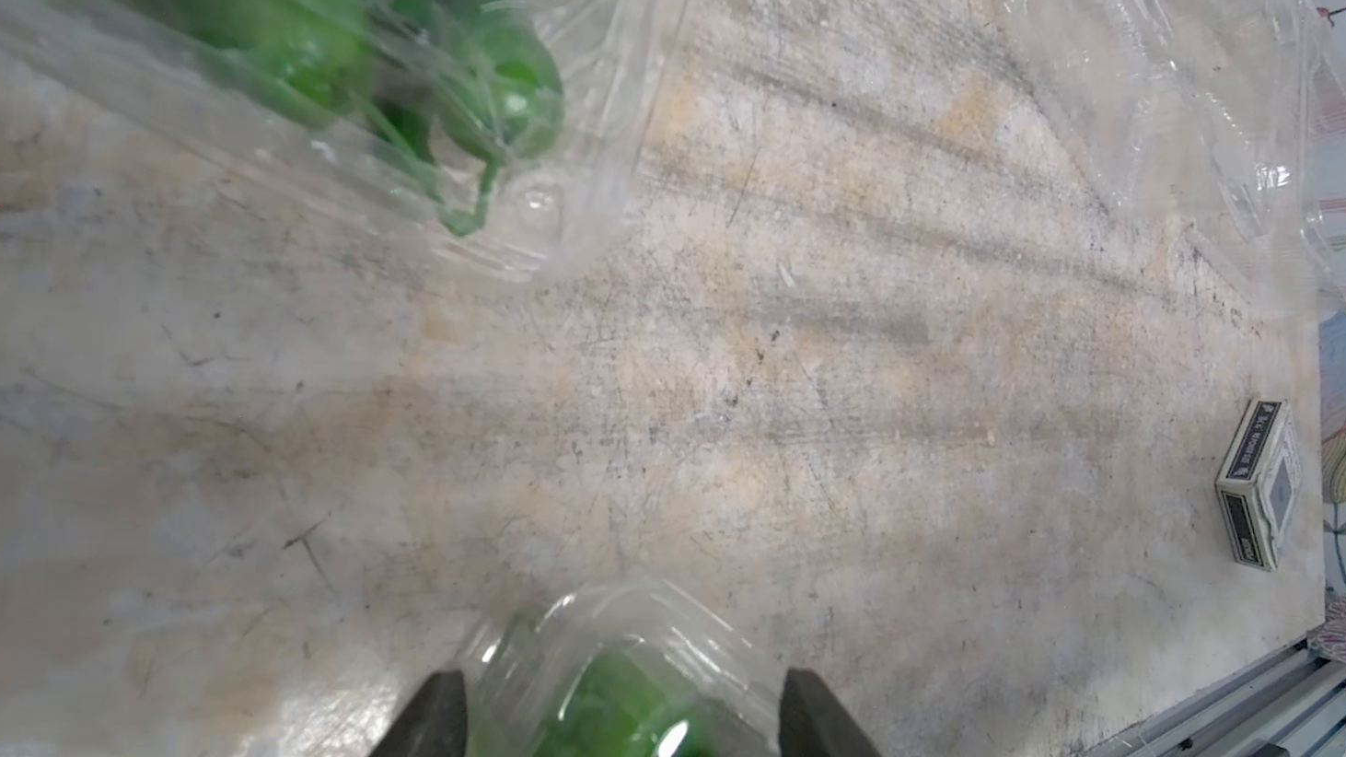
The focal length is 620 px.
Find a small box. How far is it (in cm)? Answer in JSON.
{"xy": [1259, 475], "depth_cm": 39.0}
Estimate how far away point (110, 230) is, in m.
0.117
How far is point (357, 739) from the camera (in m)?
0.138
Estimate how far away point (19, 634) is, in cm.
11.0
